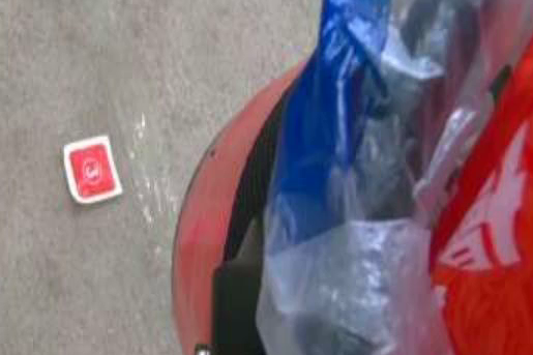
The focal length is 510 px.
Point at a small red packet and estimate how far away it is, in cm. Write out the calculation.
Pixel: (93, 172)
Edge pixels: (65, 178), (115, 164)
Size in pixels = sqrt((115 - 65)^2 + (178 - 164)^2) = 52 px
Physical size: about 5.0 cm
Depth = focal length * physical size / size in pixels = 510 * 5.0 / 52 = 49.0 cm
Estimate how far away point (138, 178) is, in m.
0.527
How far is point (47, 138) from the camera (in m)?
0.490
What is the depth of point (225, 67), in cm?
61.2
